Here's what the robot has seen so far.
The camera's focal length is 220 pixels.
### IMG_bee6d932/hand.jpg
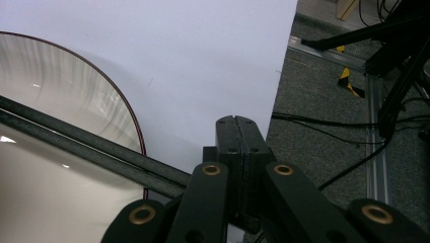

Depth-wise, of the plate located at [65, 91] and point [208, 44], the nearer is the plate located at [65, 91].
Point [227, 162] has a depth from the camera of 8 cm.
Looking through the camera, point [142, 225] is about 5 cm away.
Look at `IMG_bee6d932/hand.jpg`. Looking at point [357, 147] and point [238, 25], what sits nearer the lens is point [238, 25].
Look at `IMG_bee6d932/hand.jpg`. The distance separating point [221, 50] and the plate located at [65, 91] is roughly 11 cm.
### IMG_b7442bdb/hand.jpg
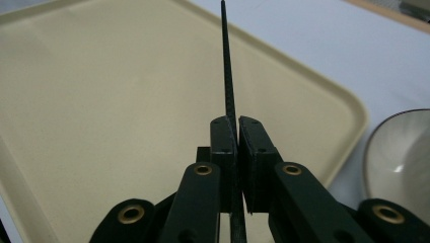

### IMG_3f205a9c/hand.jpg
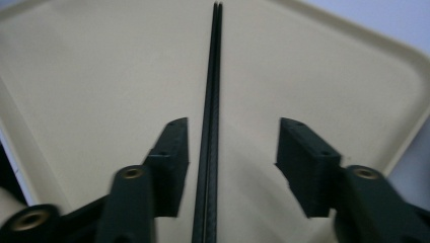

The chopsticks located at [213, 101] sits 17 cm from the camera.
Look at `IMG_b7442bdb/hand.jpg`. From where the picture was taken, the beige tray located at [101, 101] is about 20 cm away.
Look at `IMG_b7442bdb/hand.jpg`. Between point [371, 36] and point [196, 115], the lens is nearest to point [196, 115].
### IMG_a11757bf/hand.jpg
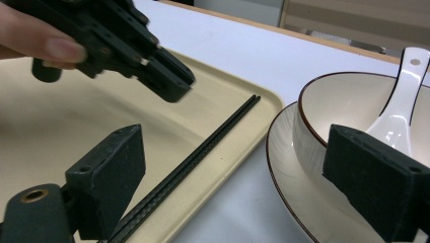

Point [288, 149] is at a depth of 18 cm.
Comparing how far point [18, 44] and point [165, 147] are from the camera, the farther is point [165, 147].
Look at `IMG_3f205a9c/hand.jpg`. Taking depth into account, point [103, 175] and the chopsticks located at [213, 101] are 9 cm apart.
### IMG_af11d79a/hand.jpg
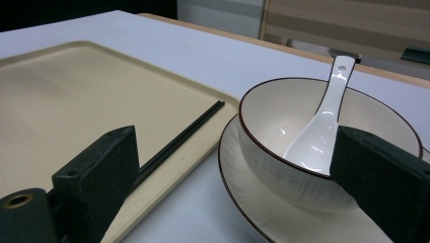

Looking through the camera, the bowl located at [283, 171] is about 12 cm away.
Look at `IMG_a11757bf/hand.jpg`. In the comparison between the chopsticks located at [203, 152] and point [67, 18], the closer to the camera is point [67, 18].
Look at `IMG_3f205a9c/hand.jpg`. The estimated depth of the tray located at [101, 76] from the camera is 19 cm.
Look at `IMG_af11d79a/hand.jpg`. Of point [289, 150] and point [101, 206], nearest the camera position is point [101, 206].
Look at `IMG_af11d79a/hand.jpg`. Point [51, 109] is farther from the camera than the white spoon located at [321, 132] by 8 cm.
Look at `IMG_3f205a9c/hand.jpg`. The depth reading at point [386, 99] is 16 cm.
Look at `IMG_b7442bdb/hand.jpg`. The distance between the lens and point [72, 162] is 17 cm.
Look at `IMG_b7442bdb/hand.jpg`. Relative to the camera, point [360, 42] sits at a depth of 29 cm.
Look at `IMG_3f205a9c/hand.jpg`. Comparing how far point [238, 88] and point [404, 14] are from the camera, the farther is point [404, 14].
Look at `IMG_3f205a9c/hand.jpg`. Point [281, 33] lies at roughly 20 cm from the camera.
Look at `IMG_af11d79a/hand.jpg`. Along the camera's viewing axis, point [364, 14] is 110 cm out.
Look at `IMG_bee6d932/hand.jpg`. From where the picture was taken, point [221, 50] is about 17 cm away.
